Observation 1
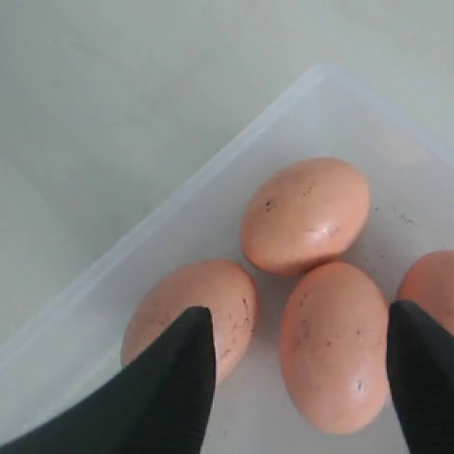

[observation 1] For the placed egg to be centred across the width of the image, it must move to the left.
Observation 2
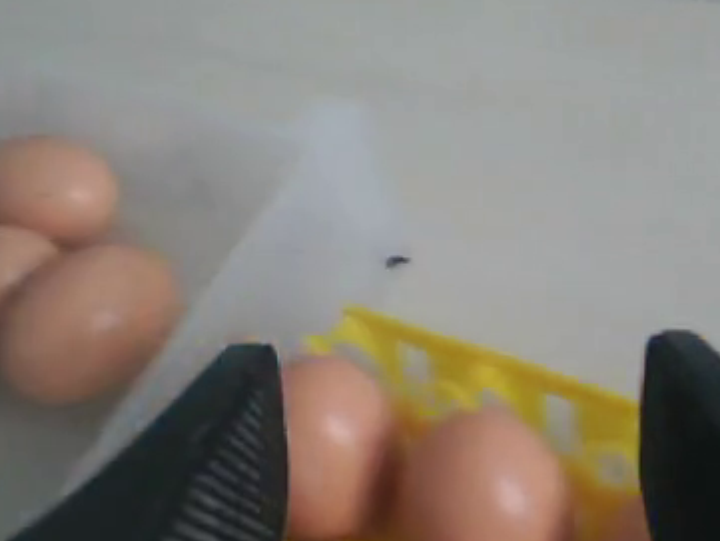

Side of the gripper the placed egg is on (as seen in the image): left
